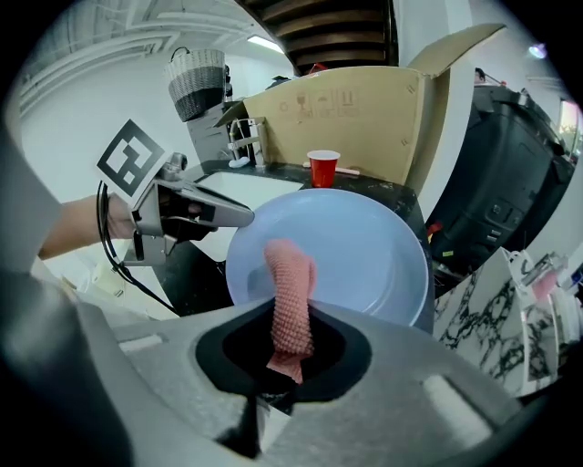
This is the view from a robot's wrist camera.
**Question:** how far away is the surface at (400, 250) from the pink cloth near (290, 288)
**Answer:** 17.6 centimeters

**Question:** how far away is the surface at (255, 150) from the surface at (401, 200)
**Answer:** 47.2 centimeters

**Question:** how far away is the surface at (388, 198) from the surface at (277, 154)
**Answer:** 40.2 centimeters

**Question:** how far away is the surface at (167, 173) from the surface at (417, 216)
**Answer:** 41.7 centimeters

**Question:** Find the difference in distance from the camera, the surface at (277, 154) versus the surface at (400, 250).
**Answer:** 31.3 centimeters

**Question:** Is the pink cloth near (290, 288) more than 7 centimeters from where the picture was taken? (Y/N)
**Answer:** Y

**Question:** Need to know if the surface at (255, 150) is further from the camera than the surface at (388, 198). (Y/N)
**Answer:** Y

